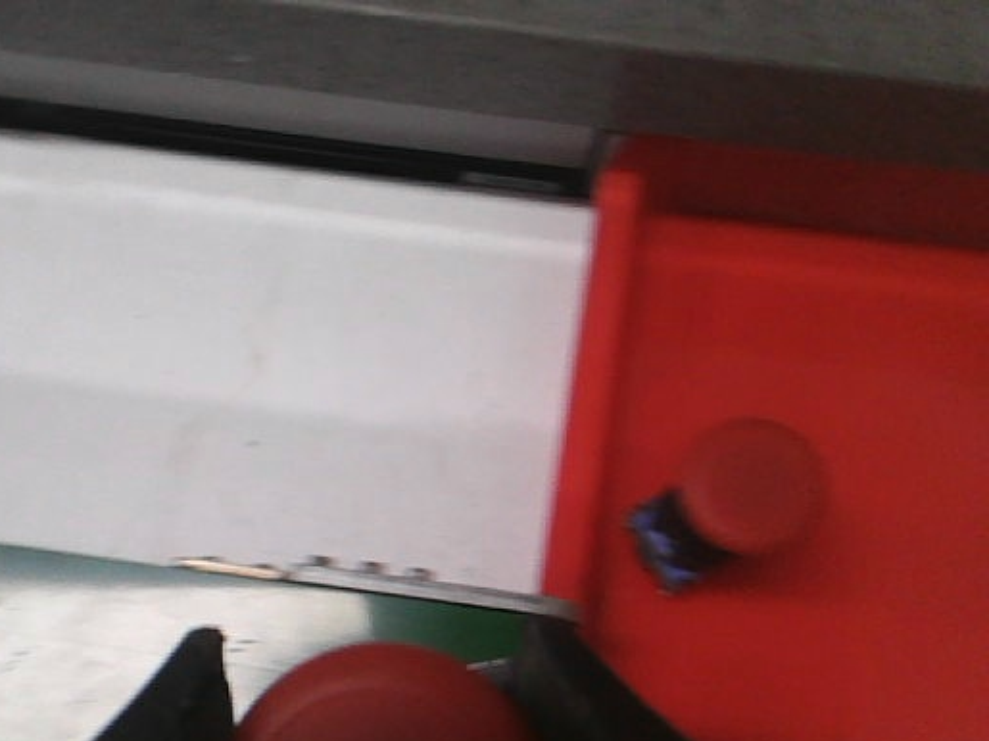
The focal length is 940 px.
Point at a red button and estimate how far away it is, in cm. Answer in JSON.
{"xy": [751, 475], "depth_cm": 25.5}
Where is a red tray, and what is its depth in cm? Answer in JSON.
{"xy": [807, 292], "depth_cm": 35.7}
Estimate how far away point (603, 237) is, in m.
0.336
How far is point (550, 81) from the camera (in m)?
0.305
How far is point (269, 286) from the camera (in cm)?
36.8
